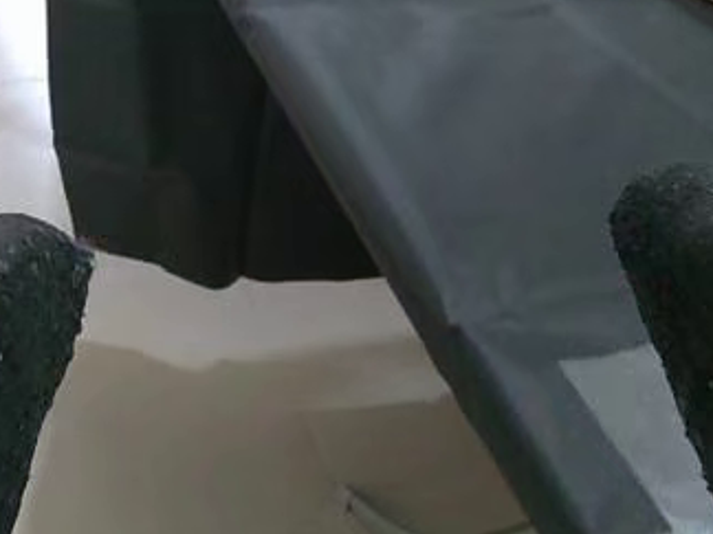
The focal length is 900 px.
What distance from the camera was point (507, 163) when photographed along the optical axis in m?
0.295

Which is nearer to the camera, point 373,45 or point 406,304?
point 406,304

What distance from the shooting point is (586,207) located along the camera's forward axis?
28.0 cm

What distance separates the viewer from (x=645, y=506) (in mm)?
198

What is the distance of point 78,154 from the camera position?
80.7cm

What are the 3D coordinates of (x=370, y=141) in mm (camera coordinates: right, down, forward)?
(5, -42, 301)

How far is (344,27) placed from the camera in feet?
1.202

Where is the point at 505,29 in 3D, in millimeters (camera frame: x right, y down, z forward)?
(63, -99, 376)

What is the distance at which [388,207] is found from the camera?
275 millimetres

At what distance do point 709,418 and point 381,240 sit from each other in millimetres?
186

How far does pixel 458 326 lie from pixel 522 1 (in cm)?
22.0

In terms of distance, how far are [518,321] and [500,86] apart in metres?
0.128

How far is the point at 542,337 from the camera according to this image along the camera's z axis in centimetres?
23.4

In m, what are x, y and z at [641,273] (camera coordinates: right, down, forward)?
(0.031, 0.001, 0.102)

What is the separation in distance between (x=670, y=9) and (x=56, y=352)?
38.1 centimetres

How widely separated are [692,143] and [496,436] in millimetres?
151

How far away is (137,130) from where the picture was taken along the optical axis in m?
0.752

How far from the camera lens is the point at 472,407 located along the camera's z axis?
22.8 cm

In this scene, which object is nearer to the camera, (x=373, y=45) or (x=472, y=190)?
(x=472, y=190)

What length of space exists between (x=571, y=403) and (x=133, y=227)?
0.667 m
